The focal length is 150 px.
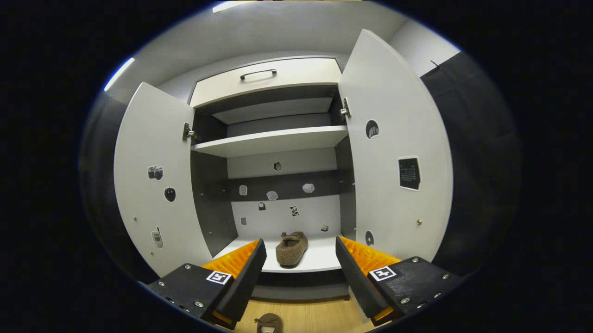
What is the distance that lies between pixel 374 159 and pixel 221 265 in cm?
28.9

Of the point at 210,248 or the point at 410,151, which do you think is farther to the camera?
the point at 210,248

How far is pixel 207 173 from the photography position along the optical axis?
0.491 metres

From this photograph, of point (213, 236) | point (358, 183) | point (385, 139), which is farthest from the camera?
point (213, 236)

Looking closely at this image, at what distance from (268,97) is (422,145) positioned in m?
0.474

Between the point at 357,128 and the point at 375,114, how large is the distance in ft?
0.327

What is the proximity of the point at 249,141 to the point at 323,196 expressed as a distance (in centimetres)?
42.3

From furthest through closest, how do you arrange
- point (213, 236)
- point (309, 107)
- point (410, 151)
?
1. point (309, 107)
2. point (213, 236)
3. point (410, 151)

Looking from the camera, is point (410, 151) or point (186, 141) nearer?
point (410, 151)

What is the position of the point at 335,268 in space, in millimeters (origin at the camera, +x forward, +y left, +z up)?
(354, -118, -346)

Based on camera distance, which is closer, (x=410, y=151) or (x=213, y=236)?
(x=410, y=151)

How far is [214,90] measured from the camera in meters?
0.386

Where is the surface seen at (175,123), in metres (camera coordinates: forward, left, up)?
(0.306, 0.356, 0.155)

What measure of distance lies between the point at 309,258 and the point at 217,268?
45.4 centimetres

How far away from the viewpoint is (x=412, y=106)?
4.64 inches

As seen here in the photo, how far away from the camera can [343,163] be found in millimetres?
528

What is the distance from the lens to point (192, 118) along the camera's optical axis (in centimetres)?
38.6

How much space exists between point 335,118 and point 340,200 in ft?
1.322

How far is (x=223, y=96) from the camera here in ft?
1.256

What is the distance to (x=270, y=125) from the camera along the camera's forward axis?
0.666 m

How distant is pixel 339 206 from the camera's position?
653 millimetres

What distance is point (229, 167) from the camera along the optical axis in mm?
670

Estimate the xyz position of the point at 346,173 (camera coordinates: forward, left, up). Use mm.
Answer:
(490, -171, -12)
